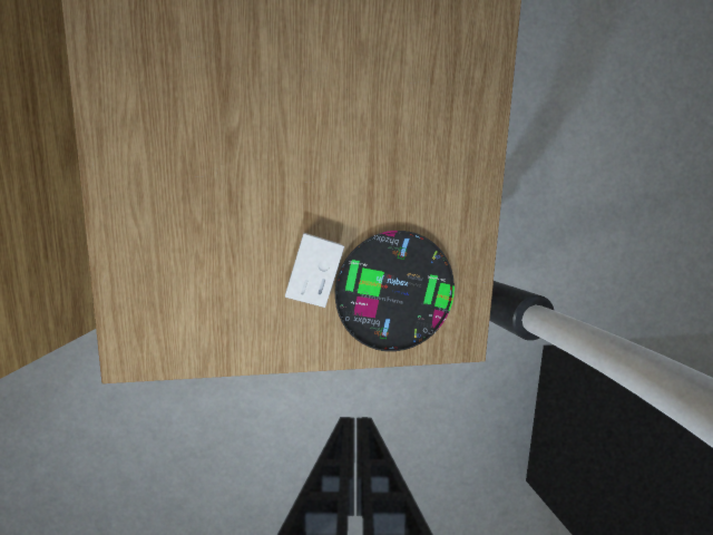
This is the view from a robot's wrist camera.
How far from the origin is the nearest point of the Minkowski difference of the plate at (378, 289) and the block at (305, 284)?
9 mm
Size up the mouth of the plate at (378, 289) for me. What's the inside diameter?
206 mm
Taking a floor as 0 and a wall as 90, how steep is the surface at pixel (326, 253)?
1 deg
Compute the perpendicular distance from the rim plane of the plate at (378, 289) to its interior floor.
15 mm
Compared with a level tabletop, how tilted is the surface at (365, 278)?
0 deg
